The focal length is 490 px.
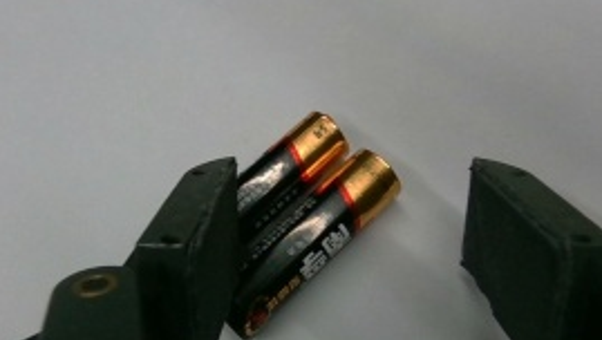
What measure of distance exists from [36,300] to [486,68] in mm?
130

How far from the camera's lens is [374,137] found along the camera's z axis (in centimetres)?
12.7

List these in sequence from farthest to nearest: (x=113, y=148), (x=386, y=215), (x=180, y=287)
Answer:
(x=113, y=148), (x=386, y=215), (x=180, y=287)

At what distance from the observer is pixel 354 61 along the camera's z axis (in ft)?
0.459

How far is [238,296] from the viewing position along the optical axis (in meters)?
0.100

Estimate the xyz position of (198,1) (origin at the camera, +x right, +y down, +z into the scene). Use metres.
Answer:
(-0.034, -0.056, 0.161)

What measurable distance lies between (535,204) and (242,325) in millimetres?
63

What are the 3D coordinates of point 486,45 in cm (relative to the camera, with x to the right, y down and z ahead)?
(5.3, -3.5, 13.6)

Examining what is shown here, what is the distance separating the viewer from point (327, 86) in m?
0.137

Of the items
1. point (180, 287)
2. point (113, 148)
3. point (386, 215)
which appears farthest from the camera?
point (113, 148)

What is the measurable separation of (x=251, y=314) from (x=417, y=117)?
0.215 ft

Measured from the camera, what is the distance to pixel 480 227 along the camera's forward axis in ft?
0.287

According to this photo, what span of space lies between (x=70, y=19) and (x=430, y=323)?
149mm

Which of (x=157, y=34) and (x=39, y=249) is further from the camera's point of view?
(x=157, y=34)

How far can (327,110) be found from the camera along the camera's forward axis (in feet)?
0.436

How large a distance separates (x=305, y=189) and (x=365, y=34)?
0.057m

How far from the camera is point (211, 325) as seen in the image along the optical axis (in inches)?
2.92

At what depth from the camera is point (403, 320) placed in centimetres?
10.4

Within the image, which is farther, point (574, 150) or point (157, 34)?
point (157, 34)

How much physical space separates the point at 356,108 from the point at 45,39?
0.354 ft

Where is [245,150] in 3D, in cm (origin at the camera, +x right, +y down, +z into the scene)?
(-1.5, -0.5, 13.1)

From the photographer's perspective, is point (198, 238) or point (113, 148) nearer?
point (198, 238)

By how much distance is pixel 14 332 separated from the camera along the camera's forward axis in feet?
0.379
